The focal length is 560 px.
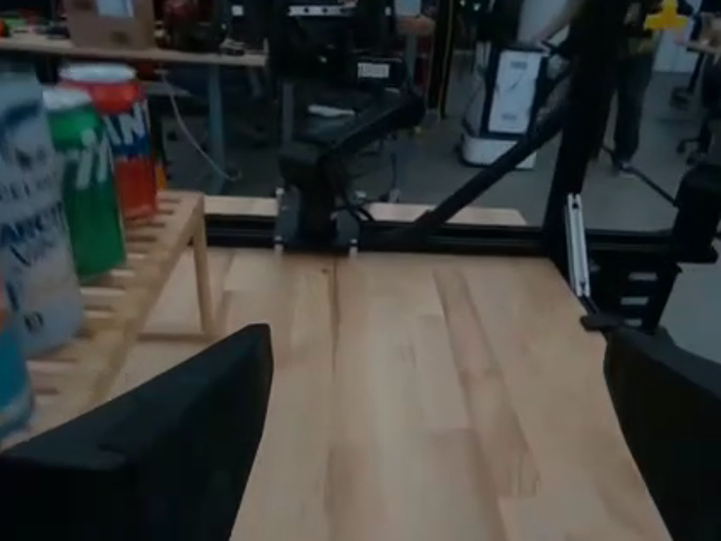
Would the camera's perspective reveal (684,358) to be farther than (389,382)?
No

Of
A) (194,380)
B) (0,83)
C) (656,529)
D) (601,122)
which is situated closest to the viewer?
(194,380)

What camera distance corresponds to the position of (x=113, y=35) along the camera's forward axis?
2.754 m

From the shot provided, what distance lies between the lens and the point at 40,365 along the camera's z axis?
0.330m

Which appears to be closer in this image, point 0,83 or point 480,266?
point 0,83

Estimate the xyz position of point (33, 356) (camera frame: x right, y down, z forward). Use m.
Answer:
(-0.189, 0.050, 0.335)

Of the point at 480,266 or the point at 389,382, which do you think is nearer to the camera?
the point at 389,382

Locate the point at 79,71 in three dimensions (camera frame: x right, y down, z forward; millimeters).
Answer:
(-221, -158, 451)

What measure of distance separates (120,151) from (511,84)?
3.772 meters

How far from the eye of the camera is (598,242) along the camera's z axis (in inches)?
34.37

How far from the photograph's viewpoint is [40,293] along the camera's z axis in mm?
318

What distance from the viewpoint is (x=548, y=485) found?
475mm

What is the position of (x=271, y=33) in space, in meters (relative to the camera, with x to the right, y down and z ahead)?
(-0.089, -0.240, 0.562)

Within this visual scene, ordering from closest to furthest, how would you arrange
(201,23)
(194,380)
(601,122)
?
(194,380)
(601,122)
(201,23)

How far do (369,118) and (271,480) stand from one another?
1.701 feet

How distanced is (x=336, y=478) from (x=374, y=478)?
1.27 inches

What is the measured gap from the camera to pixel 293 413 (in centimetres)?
54.0

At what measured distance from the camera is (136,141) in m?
0.457

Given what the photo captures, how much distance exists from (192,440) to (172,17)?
10.286ft

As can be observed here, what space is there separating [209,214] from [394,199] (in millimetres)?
2434

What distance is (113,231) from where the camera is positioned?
40.5cm

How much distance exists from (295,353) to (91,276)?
0.868 ft

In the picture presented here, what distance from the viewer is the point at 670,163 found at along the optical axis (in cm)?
430.1
